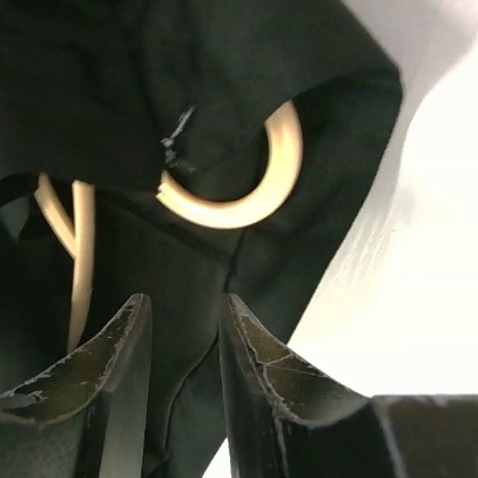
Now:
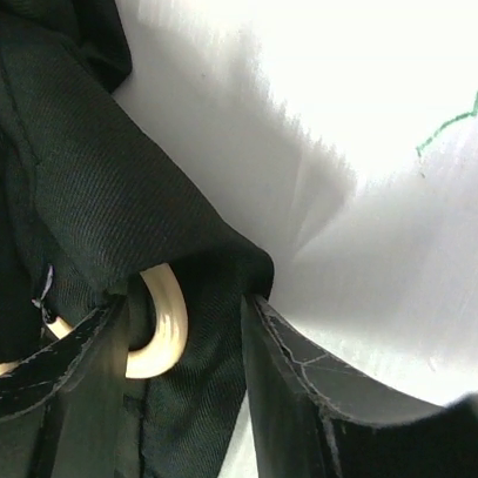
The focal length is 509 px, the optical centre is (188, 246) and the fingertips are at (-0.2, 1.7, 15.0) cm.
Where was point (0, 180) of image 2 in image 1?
[128, 30]
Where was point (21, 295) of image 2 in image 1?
[150, 134]
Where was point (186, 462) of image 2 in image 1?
[270, 308]
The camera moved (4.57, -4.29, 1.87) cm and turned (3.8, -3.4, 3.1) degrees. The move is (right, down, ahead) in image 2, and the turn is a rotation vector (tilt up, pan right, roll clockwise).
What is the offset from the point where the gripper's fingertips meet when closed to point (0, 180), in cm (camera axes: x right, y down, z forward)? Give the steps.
Match in image 1: (128, 30)
Lens distortion: small
Corrected for the turn = (128, 30) rotated by (-3.8, 3.4, -3.1) degrees = (149, 73)
Disparity in x = 149 − 0 = 149 px
Pixels from centre = 149 − 188 = -39 px
Depth = (focal length × move right − pixels from centre × move ahead) / disparity = (509 × 4.57 − (-39) × 1.87) / 149 = (2326.13 − (-72.93)) / 149 = 2399.06 / 149 = 16.1 cm
Right of the camera = (x − centre x) × depth / focal length = (0 − 188) × 16.1 / 509 = -5.9 cm
Down from the camera = (y − centre y) × depth / focal length = (180 − 246) × 16.1 / 509 = -2.1 cm
Offset = (right, down, depth) − fingertips = (-5.9, -2.1, 16.1) − (-0.2, 1.7, 15.0) = (-5.7, -3.8, 1.1) cm
Between the fingers? no
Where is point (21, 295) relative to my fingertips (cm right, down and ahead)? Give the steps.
Match in image 1: (150, 134)
Lens distortion: small
Corrected for the turn = (150, 134) rotated by (-3.8, 3.4, -3.1) degrees = (176, 171)
Disparity in x = 176 − 21 = 155 px
Pixels from centre = 176 − 188 = -12 px
Depth = (focal length × move right − pixels from centre × move ahead) / disparity = (509 × 4.57 − (-12) × 1.87) / 155 = (2326.13 − (-22.44)) / 155 = 2348.57 / 155 = 15.2 cm
Right of the camera = (x − centre x) × depth / focal length = (21 − 188) × 15.2 / 509 = -5.0 cm
Down from the camera = (y − centre y) × depth / focal length = (295 − 246) × 15.2 / 509 = 1.5 cm
Offset = (right, down, depth) − fingertips = (-5.0, 1.5, 15.2) − (-0.2, 1.7, 15.0) = (-4.8, -0.2, 0.2) cm
Between the fingers? maybe
